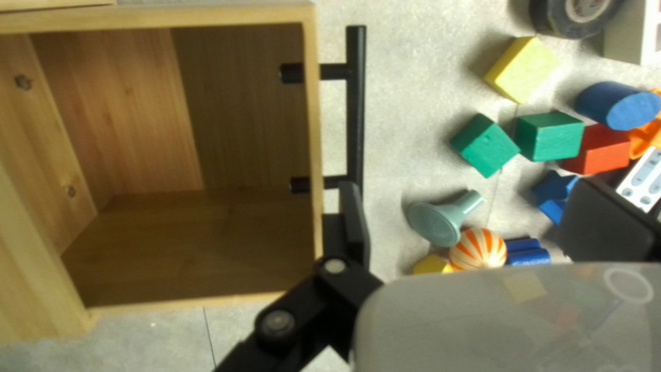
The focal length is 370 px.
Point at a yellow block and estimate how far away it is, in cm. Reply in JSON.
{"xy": [526, 63], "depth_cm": 27.7}
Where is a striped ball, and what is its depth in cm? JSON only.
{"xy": [478, 252], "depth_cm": 35.5}
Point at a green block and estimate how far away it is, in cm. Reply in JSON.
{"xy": [483, 144], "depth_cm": 31.2}
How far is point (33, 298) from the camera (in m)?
0.189
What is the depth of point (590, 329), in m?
0.068
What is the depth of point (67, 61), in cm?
25.9
